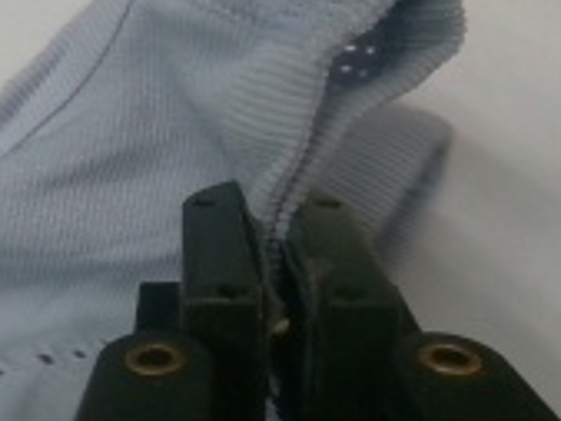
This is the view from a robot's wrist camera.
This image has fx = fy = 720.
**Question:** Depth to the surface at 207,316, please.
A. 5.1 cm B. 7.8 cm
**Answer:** B.

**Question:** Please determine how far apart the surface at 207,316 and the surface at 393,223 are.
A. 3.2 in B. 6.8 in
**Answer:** A.

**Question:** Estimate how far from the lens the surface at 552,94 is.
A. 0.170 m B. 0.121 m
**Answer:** A.

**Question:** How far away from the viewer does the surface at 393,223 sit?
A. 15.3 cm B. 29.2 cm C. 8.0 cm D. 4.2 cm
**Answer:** A.

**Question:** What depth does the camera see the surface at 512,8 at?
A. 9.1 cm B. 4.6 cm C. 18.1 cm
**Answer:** C.

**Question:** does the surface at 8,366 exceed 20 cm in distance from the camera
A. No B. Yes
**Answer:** A.

